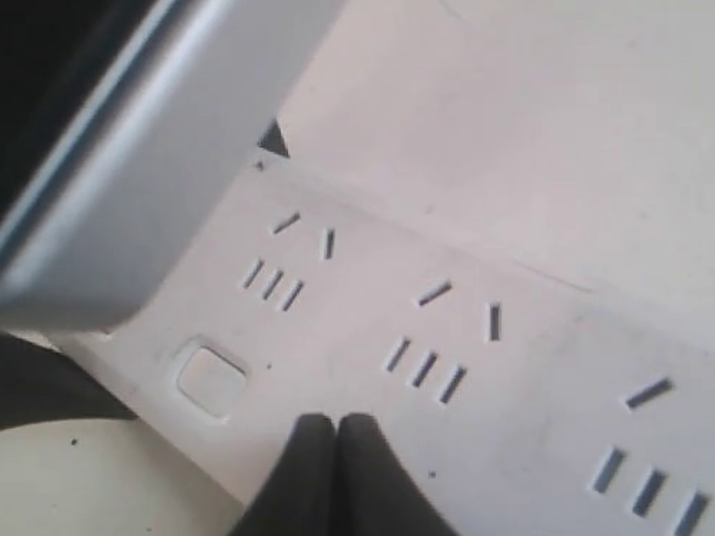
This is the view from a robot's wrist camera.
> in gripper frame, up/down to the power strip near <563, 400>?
1.5 cm up.
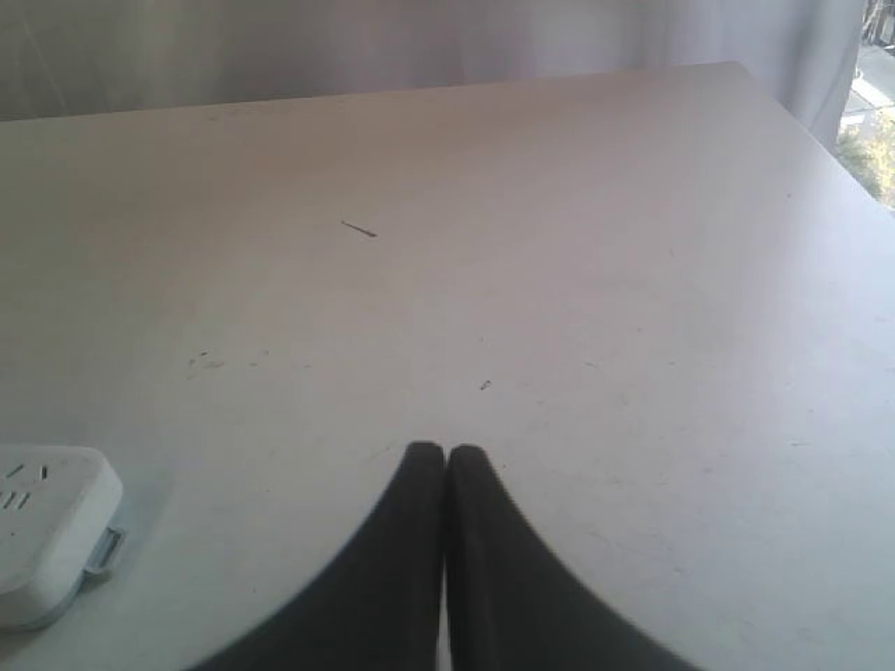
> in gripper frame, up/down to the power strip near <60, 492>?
8.6 cm down.
